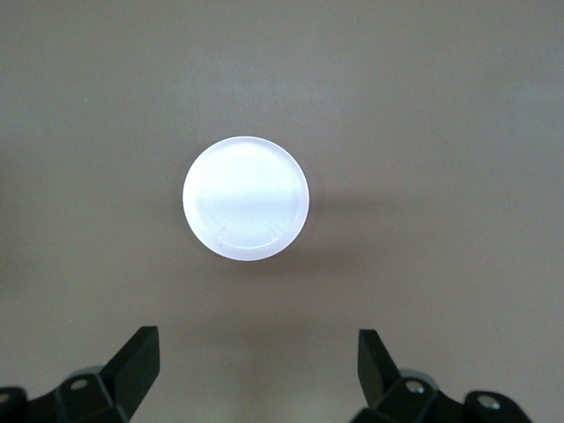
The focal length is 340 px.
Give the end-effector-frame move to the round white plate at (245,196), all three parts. left by 4 centimetres, then up by 4 centimetres, then forward by 36 centimetres
